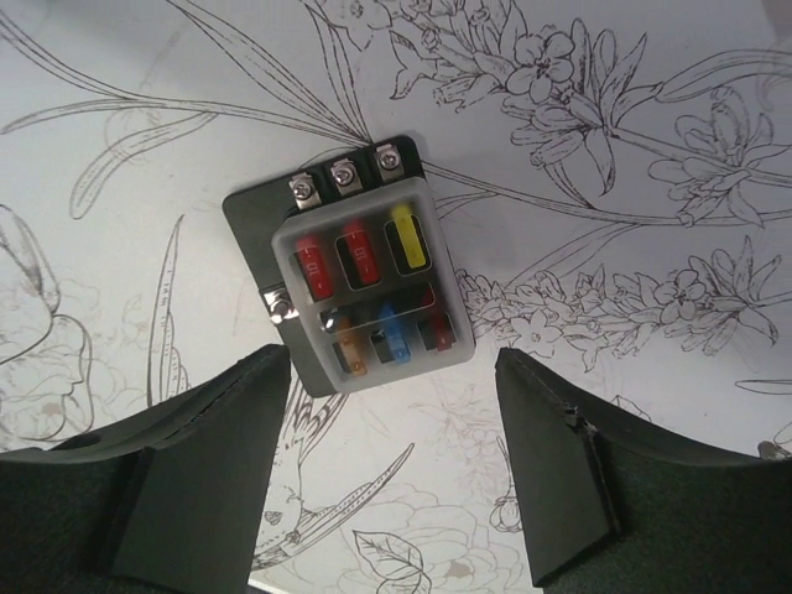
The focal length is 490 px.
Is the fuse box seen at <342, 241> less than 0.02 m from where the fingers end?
nope
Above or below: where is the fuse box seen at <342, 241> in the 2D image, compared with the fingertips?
above
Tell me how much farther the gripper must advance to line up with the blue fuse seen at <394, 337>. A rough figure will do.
0.01 m
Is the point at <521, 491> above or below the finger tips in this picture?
below
